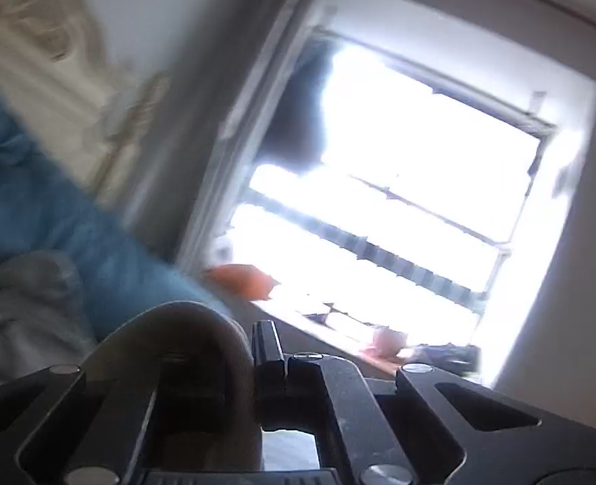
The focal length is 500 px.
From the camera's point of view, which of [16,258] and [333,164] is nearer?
[16,258]

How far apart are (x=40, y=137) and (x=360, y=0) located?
5.681 feet

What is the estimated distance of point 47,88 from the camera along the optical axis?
126.8 cm

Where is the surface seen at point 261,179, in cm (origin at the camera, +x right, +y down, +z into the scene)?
(-16.8, -29.3, 233.6)

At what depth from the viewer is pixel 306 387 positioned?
3.76 inches

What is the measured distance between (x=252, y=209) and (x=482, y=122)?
4.258ft

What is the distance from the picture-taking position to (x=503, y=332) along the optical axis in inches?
82.50

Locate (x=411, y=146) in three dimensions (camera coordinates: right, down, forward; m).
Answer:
(0.588, -0.485, 2.513)

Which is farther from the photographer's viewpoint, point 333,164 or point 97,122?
point 333,164

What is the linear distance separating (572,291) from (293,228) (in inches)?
52.89

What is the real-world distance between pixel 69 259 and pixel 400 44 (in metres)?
2.200

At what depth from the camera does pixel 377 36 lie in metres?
2.529

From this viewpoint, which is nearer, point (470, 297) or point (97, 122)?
point (97, 122)

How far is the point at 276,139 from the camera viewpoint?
227.3cm

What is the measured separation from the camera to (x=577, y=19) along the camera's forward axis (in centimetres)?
203.9

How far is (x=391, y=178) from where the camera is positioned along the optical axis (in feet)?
8.223

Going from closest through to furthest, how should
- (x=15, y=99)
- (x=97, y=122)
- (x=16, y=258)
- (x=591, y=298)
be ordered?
(x=16, y=258)
(x=15, y=99)
(x=97, y=122)
(x=591, y=298)

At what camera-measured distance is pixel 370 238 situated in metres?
2.562

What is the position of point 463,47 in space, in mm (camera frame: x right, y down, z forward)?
(849, -954, 2284)

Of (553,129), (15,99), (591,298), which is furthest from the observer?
(553,129)

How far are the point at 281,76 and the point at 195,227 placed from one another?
777 millimetres

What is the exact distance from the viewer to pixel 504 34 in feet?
6.832

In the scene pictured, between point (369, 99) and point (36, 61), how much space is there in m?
1.763
